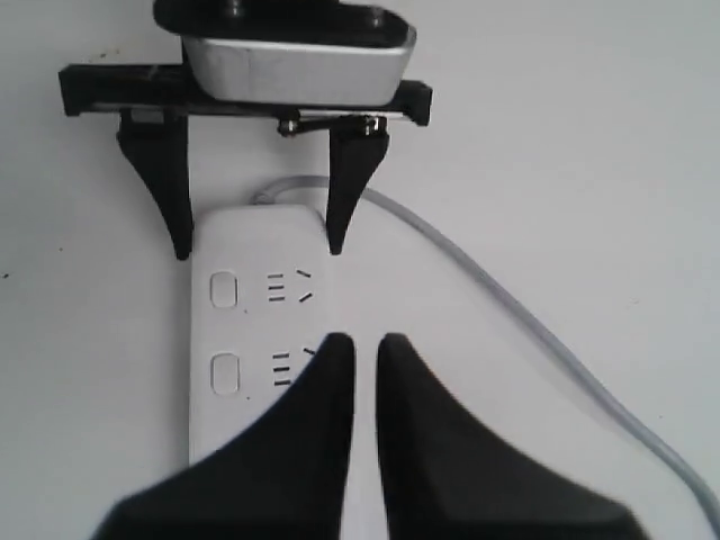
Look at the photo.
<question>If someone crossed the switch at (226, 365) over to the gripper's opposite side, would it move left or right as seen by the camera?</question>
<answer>Right.</answer>
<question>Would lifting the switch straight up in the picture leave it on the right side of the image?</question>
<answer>No.</answer>
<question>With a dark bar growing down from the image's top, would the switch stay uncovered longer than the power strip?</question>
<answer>Yes.</answer>
